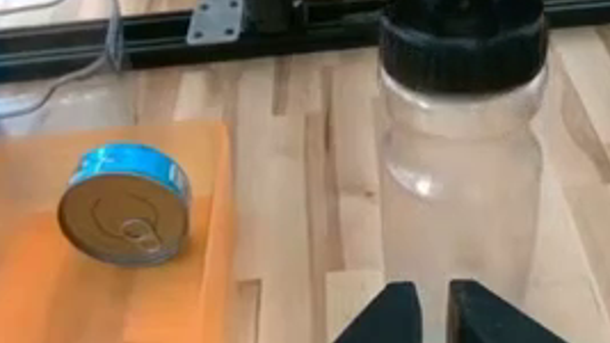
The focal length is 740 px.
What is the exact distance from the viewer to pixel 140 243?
0.521m

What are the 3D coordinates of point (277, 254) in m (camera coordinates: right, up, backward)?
(-0.018, -0.059, -0.526)

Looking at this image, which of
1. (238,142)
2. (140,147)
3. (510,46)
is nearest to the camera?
(510,46)

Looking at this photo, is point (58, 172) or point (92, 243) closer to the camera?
point (92, 243)

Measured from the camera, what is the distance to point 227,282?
1.672 feet

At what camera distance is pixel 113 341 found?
486mm

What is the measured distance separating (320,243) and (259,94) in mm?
198

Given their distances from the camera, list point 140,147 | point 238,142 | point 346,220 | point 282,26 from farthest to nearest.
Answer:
point 282,26 > point 238,142 > point 346,220 > point 140,147

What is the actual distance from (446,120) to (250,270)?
0.886 feet

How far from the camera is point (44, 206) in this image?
585 mm

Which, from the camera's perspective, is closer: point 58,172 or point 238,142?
point 58,172

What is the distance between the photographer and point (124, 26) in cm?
76.1

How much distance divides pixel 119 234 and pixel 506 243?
0.949 feet

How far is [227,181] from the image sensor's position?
521 mm

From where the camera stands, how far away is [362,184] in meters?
0.568

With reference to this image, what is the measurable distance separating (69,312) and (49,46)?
1.154 ft

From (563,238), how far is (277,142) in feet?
0.803

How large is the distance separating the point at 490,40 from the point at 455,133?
3.9cm

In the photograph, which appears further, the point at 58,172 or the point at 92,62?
the point at 92,62

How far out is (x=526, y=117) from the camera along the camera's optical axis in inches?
11.27

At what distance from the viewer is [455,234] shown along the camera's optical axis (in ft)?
1.022

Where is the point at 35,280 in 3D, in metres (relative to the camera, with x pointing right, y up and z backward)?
(-0.188, -0.076, -0.535)

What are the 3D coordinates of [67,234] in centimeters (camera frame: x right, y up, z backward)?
(-15.9, -4.2, -51.2)
